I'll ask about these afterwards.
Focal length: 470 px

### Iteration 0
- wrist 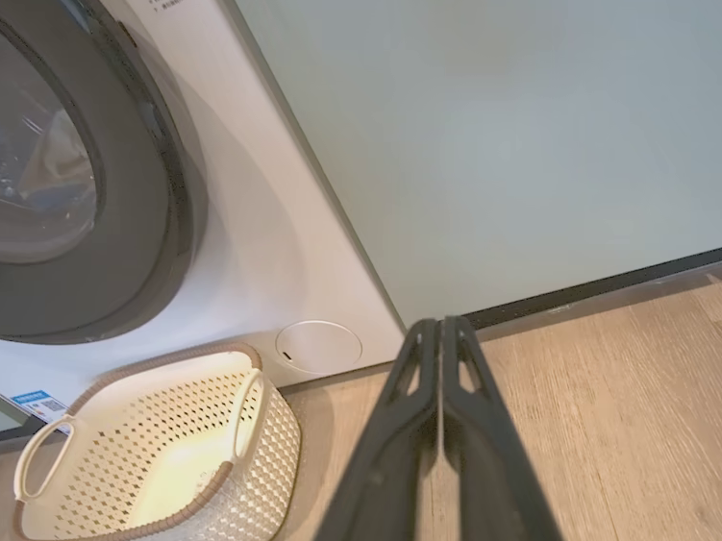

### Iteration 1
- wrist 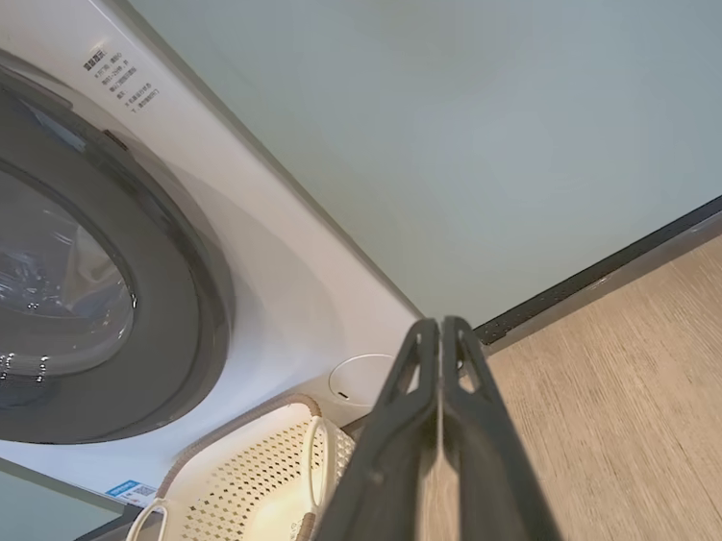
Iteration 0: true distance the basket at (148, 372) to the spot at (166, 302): 173 mm
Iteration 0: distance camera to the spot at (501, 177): 439 mm
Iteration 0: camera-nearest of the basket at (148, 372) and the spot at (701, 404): The spot at (701, 404)
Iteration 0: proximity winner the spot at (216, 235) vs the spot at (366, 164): The spot at (366, 164)
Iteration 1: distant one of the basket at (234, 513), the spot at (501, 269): The basket at (234, 513)
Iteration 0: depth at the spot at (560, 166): 427 mm
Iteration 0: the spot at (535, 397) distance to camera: 539 mm
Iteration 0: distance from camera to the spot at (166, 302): 528 mm
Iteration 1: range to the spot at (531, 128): 401 mm
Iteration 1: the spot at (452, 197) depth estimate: 444 mm
